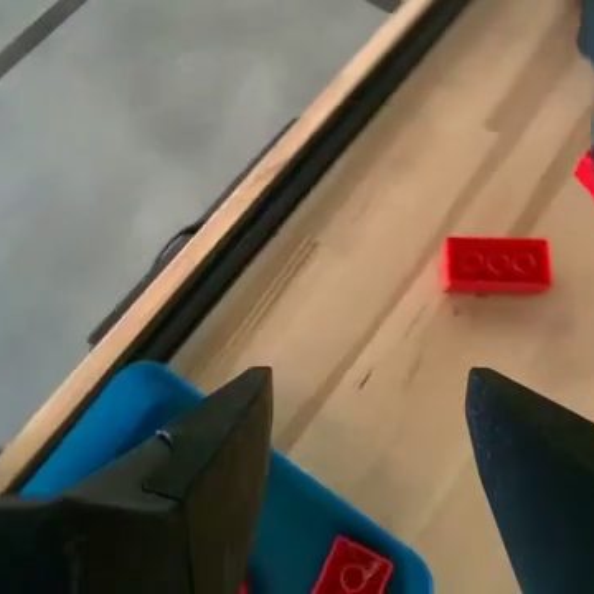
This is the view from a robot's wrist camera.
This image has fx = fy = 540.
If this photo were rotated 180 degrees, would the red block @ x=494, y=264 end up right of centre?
no
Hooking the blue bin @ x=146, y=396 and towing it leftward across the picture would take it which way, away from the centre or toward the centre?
away from the centre
